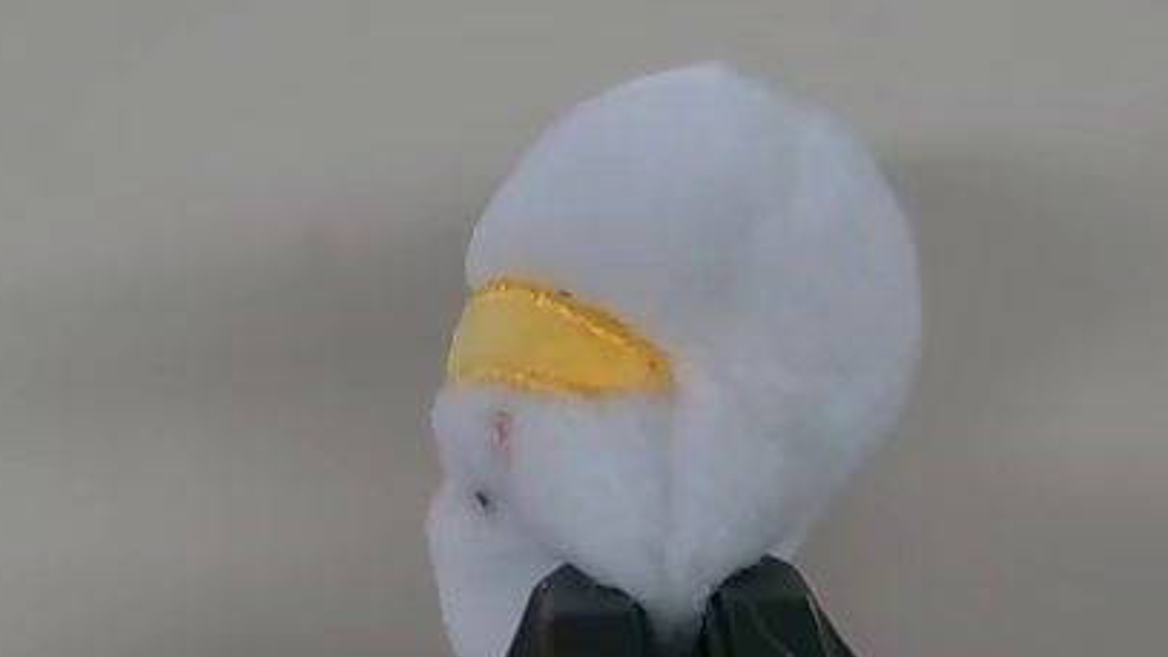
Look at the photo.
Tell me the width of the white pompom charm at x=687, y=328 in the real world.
Roughly 4.3 centimeters
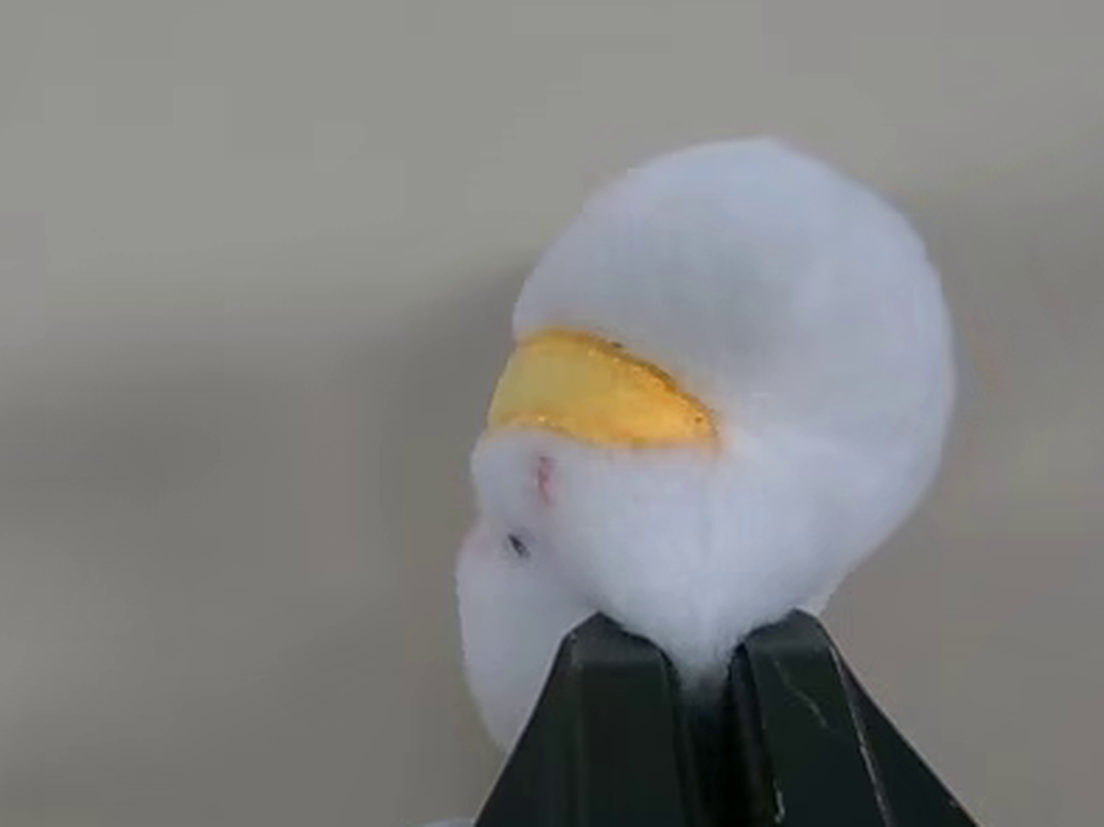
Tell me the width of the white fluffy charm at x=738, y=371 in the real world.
Roughly 4.3 centimeters
